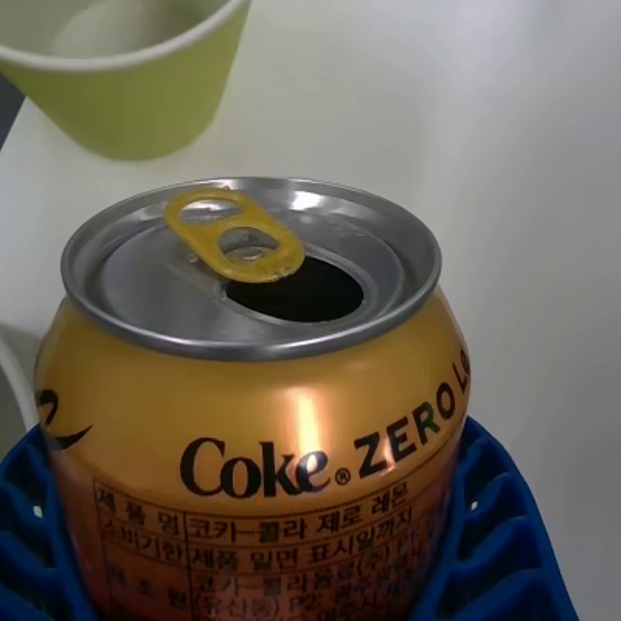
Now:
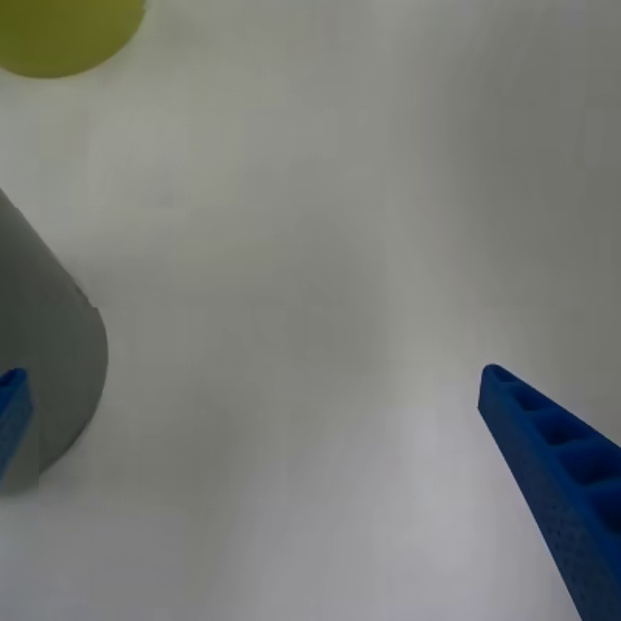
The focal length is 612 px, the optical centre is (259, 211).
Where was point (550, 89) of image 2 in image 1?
[540, 334]
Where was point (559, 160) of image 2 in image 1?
[521, 406]
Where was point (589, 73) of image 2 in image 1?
[578, 331]
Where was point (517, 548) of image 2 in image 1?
out of view
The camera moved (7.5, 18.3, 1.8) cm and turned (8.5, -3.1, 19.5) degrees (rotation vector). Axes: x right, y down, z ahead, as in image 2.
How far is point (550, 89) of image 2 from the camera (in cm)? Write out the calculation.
Same point in image 1: (540, 334)
Lens distortion: small
Without the rotation = (540, 334) rotated by (-8.5, 3.1, -19.5) degrees = (632, 320)
Disparity in y = 320 - 89 = 231 px
Pixels from centre = 320 - 211 = 109 px
Depth = (focal length * move down - pixels from centre * move ahead) / disparity = (612 * 18.3 - 109 * 1.8) / 231 = (11199.6 - 196.2) / 231 = 11003.4 / 231 = 47.6 cm
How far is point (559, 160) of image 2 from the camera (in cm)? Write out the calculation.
Same point in image 1: (521, 406)
Lens distortion: small
Without the rotation = (521, 406) rotated by (-8.5, 3.1, -19.5) degrees = (646, 402)
Disparity in y = 402 - 160 = 242 px
Pixels from centre = 402 - 211 = 191 px
Depth = (focal length * move down - pixels from centre * move ahead) / disparity = (612 * 18.3 - 191 * 1.8) / 242 = (11199.6 - 343.8) / 242 = 10855.8 / 242 = 44.9 cm
